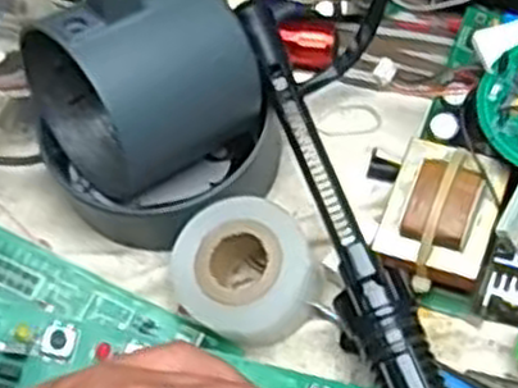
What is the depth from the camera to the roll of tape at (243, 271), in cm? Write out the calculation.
Edges: (168, 271), (320, 271)
True size parallel to the image plane ≈ 6.7 cm
Apparent size = 320 - 168 = 152 px
Focal length ≈ 940 px
Distance from the camera = focal length * true size / apparent size = 940 * 6.7 / 152 = 41.4 cm
